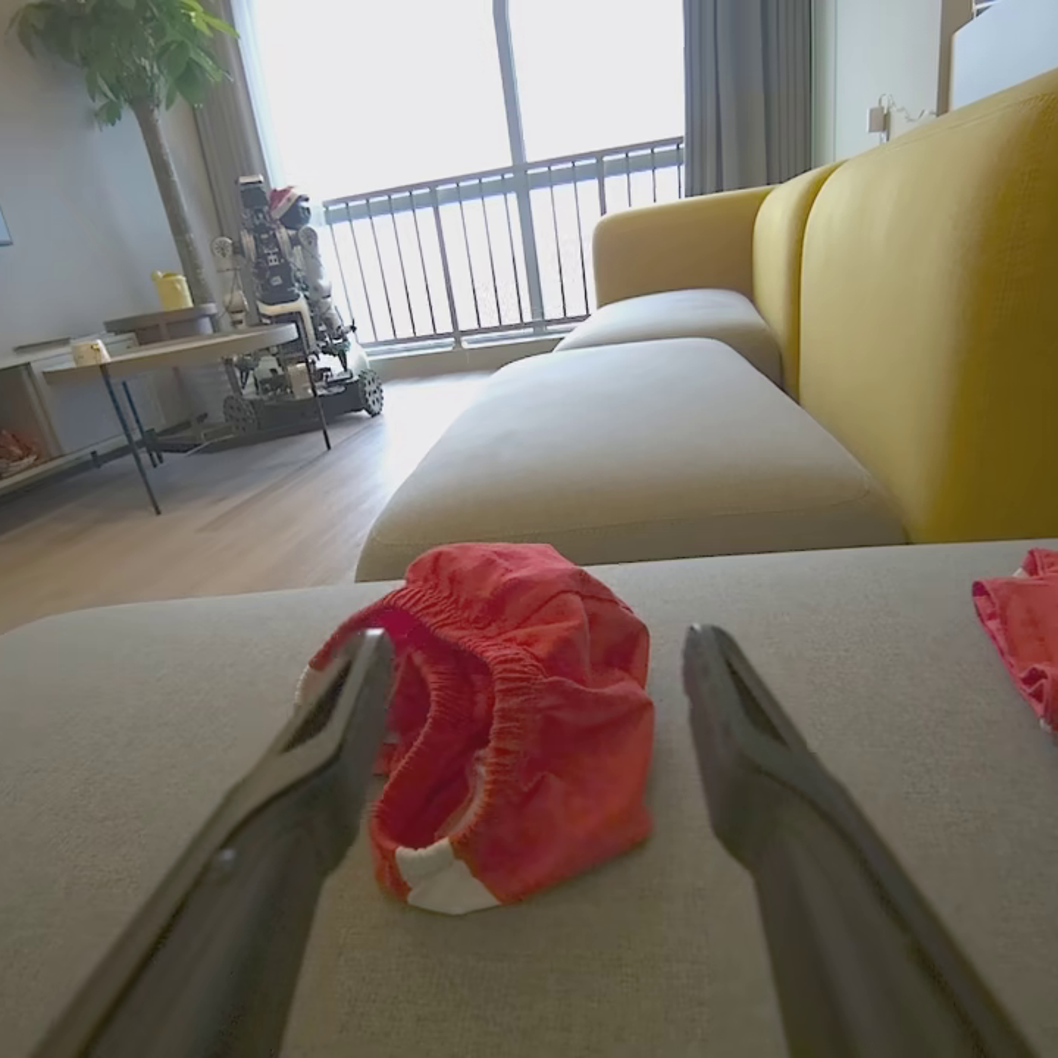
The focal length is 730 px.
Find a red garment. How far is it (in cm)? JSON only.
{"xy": [520, 710], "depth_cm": 25.8}
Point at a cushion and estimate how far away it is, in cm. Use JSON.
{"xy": [632, 453], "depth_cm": 85.3}
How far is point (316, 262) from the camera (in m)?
3.049
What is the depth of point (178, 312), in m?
2.954
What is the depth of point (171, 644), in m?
0.502
